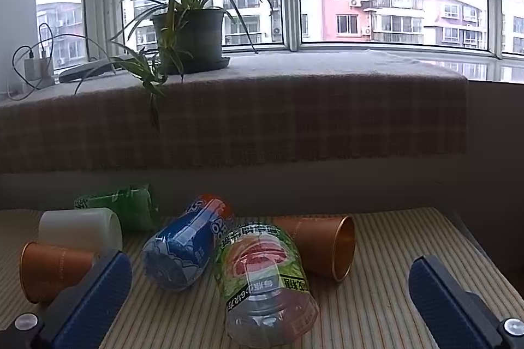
1. Left or right: which way does the pink-green label at pixel 265,280 travel to reach the blue bottle at pixel 186,247 in this shot?
A) right
B) left
B
2. I'm curious, is the blue bottle at pixel 186,247 wider than 100 mm?
A) Yes
B) No
B
